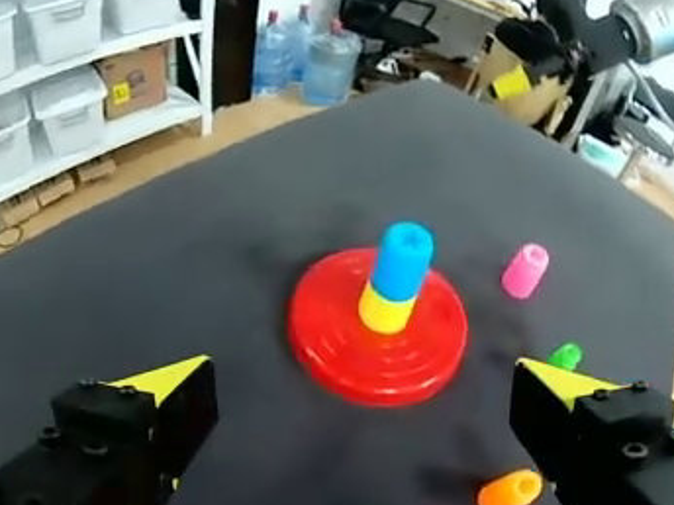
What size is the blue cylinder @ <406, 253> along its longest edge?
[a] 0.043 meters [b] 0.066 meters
b

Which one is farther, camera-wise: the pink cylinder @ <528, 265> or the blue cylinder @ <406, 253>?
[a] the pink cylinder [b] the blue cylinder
a

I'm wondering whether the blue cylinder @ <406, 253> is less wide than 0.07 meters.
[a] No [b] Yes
b

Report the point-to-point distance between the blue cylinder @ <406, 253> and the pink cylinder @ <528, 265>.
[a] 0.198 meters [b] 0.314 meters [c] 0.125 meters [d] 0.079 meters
a

